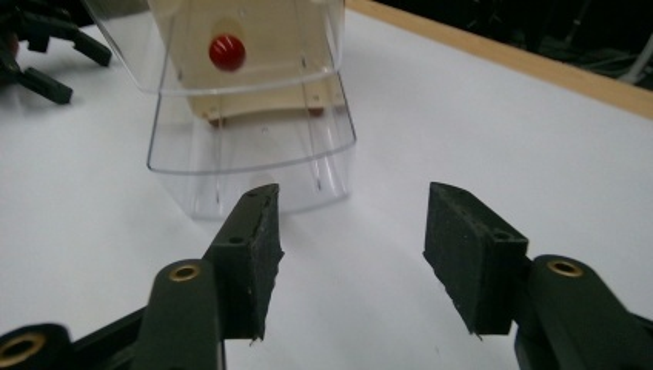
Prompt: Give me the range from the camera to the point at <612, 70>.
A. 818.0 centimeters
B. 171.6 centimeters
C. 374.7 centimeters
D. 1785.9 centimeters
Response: B

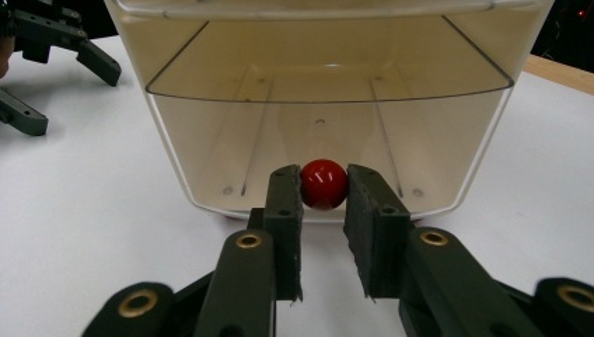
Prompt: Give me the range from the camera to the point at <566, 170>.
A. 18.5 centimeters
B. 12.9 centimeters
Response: A

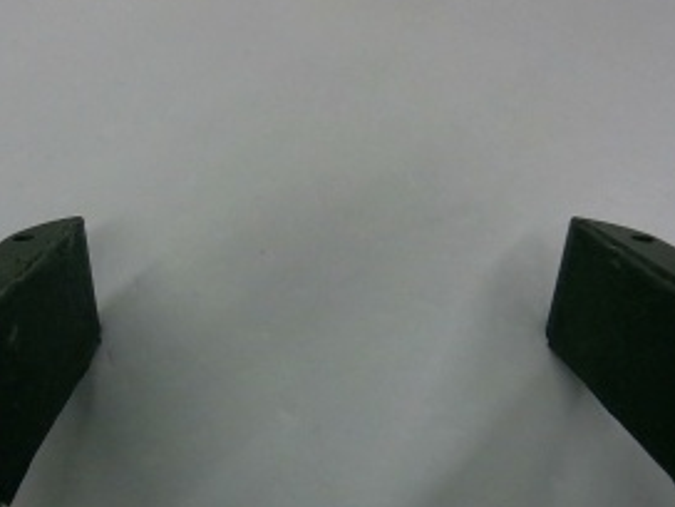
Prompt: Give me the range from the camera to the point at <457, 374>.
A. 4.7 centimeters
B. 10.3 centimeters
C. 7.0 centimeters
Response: B

